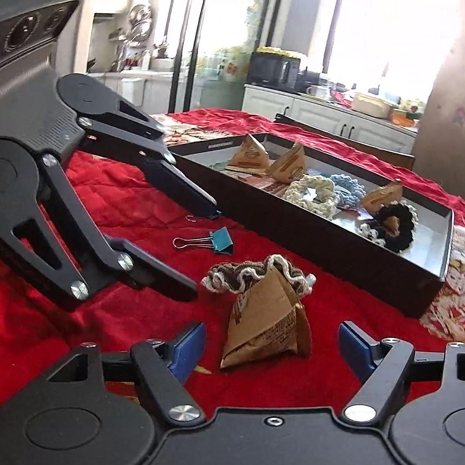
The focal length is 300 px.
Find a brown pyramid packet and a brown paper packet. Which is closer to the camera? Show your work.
Brown pyramid packet: at (289, 167), depth: about 37.2 cm
Brown paper packet: at (269, 324), depth: about 12.9 cm
Comparison: 12.9 < 37.2
Closer: brown paper packet
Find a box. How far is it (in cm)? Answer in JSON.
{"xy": [408, 280], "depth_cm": 21.0}
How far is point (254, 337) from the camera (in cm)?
12.9
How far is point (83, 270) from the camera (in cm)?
11.3
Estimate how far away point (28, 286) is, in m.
0.16
